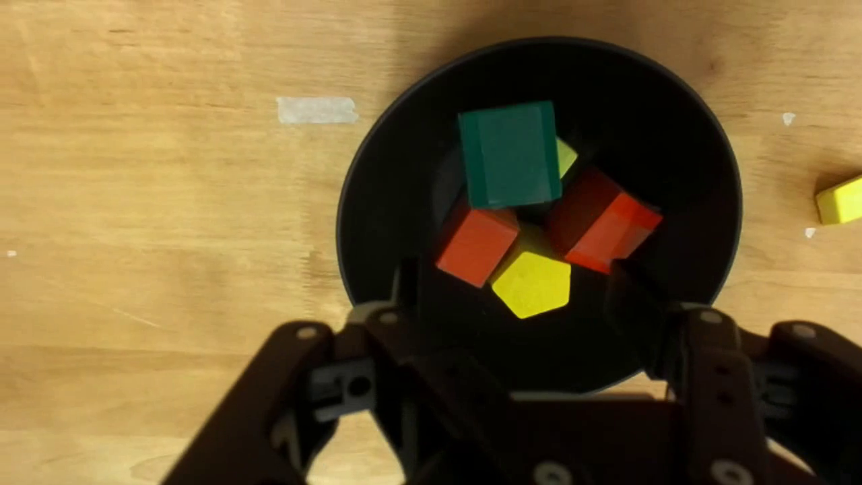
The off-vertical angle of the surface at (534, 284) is 89°.
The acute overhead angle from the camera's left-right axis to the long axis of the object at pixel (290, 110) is 0°.
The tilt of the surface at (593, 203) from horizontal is 84°.
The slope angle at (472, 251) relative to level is 2°.
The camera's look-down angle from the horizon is 65°.
